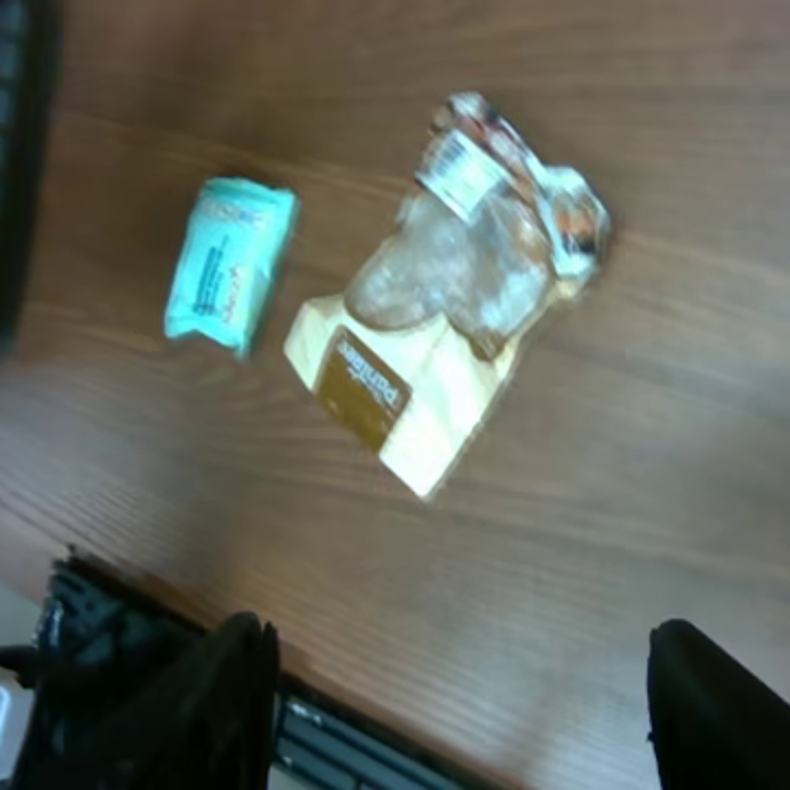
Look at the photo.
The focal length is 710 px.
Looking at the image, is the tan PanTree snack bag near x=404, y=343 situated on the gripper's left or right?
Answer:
Relative to my fingers, the tan PanTree snack bag is on my left.
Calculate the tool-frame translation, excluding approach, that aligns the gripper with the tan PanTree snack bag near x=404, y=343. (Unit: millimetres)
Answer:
The sideways and vertical offset from the gripper's axis to the tan PanTree snack bag near x=404, y=343 is 50 mm left and 90 mm down.
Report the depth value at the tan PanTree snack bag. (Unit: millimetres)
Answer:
From the viewpoint of this photo, the tan PanTree snack bag is 456 mm away.
